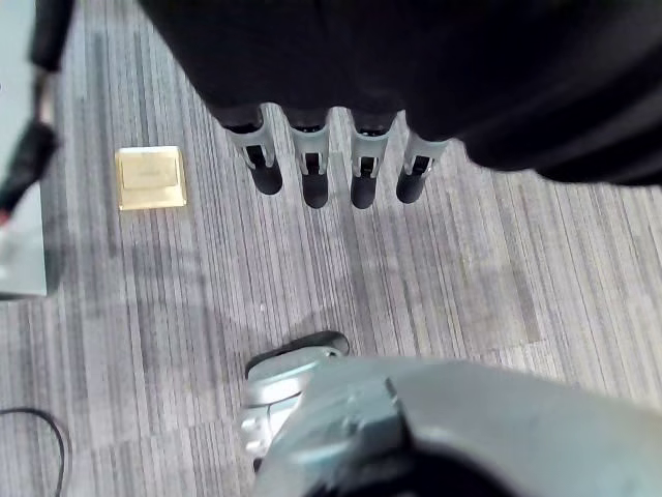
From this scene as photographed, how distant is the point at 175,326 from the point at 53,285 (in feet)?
0.62

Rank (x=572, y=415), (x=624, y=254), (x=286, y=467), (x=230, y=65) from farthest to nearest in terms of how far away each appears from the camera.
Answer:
1. (x=624, y=254)
2. (x=286, y=467)
3. (x=572, y=415)
4. (x=230, y=65)

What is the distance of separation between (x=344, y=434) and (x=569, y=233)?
74.3 cm

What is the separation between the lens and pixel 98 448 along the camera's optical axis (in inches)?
18.60

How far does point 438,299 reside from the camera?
600mm

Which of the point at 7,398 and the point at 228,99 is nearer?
the point at 228,99

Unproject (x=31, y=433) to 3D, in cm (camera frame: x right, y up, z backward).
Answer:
(-44.0, -23.7, -45.7)

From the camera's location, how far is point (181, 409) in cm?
50.1

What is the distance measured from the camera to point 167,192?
0.54m

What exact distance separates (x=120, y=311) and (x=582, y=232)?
898 millimetres

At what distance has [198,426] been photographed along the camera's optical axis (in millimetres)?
501

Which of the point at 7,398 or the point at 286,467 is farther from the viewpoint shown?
the point at 7,398

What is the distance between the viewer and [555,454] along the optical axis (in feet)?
0.35

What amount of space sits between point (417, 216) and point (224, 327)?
0.40 m

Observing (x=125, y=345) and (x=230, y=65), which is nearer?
(x=230, y=65)

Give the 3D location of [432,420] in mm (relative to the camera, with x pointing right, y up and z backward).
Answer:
(39, -63, -133)

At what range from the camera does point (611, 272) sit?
69.5 cm

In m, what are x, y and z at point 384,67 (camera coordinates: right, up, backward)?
(0.010, 0.042, -0.068)

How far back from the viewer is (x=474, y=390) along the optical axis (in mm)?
146

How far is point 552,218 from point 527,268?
5.20 inches

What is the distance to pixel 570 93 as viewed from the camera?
0.07 m

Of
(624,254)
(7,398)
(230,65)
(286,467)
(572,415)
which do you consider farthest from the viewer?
(624,254)

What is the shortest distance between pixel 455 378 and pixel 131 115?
64.7cm
